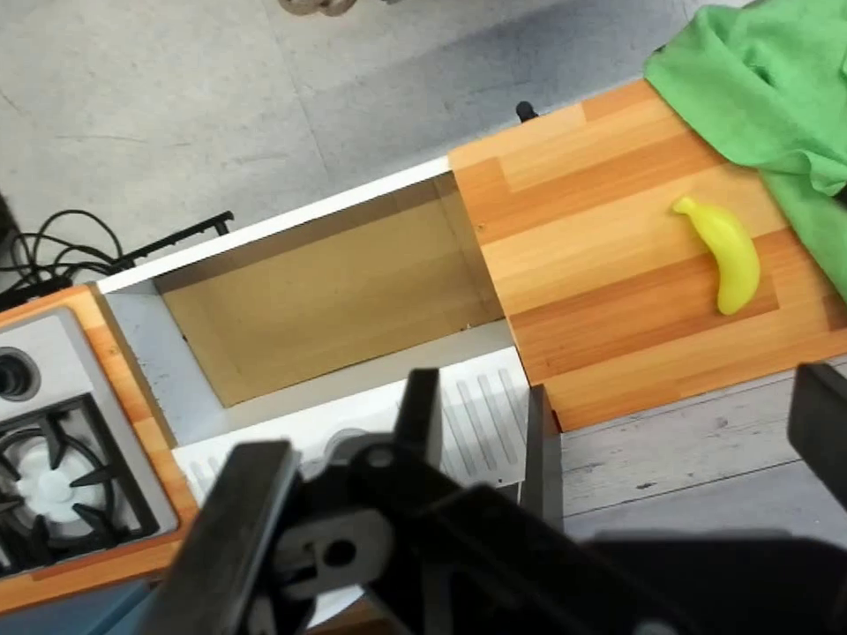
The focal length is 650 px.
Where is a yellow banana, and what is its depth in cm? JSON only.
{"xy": [732, 261], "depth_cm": 46.2}
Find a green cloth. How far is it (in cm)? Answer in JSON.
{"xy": [802, 124], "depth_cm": 42.7}
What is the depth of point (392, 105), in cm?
101.9
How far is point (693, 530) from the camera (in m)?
0.372
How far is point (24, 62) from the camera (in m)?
1.058
